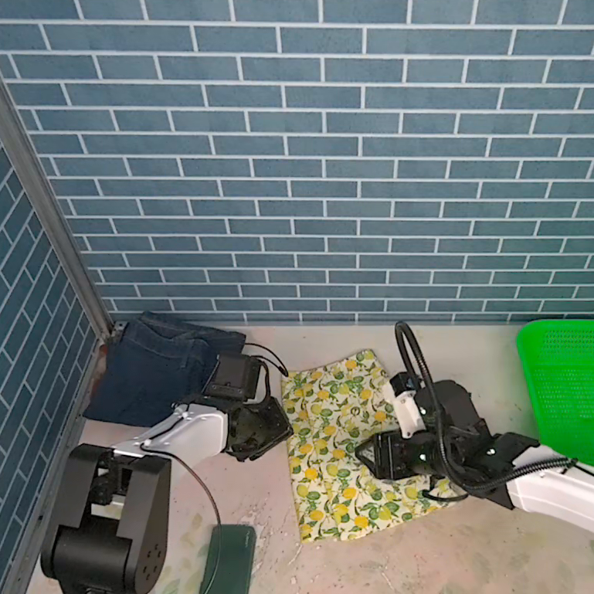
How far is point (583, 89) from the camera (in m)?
0.898
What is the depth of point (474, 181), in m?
1.014
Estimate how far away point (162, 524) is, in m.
0.542
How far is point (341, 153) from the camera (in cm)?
97.5
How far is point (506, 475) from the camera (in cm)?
63.1
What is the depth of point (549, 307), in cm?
125.1
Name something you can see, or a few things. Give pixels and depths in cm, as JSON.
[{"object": "red plaid skirt", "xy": [104, 349], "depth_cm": 112.0}]
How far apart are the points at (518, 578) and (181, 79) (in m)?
0.937
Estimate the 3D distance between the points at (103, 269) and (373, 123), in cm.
63.1
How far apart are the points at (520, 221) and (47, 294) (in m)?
0.902
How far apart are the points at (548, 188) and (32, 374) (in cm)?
98.0
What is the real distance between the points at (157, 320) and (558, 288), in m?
0.835
